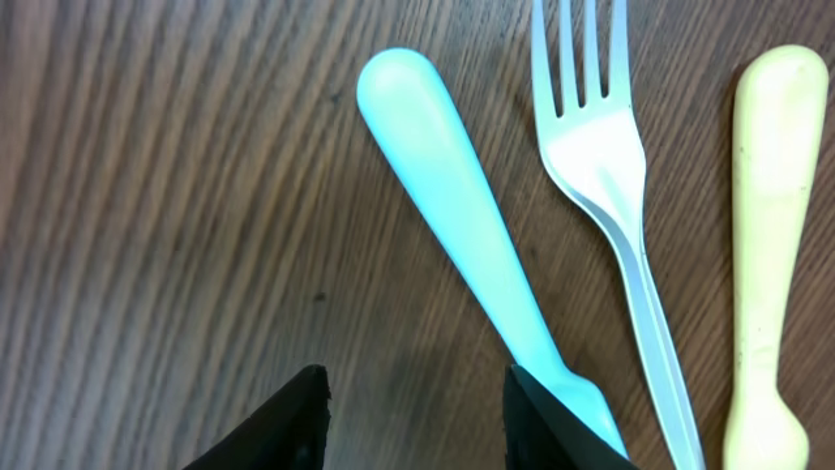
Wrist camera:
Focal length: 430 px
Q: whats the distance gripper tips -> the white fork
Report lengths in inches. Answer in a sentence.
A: From the fingertips, the distance to the white fork comes to 3.2 in.
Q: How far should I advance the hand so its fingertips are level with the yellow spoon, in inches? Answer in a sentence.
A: Measured along the approach axis, the fingertips are short of the yellow spoon by 2.0 in.
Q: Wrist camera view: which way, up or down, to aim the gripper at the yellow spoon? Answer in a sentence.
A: In the wrist camera image, pointing straight at the yellow spoon requires the gripper to move up.
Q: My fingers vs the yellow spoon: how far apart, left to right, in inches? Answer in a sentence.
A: The left/right displacement of the yellow spoon relative to the tool tip is 4.0 in to the right.
